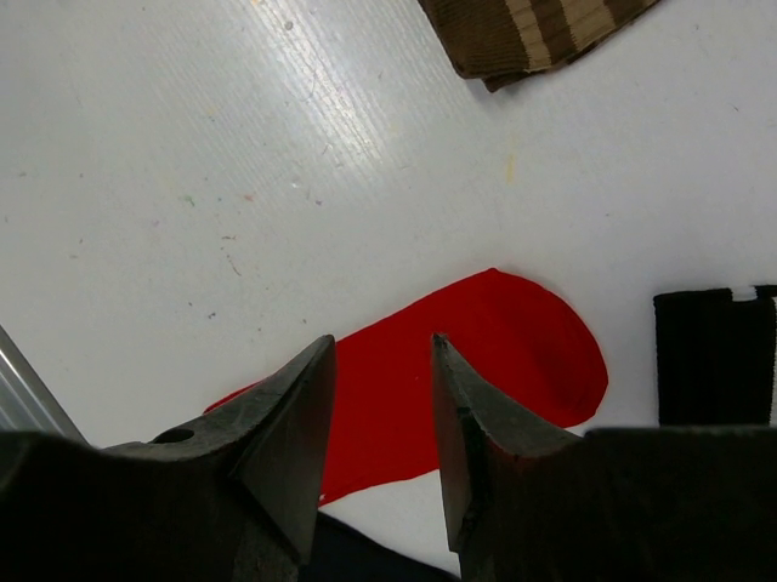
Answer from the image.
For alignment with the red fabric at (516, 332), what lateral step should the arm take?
right: 60 mm
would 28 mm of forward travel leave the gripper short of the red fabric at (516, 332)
yes
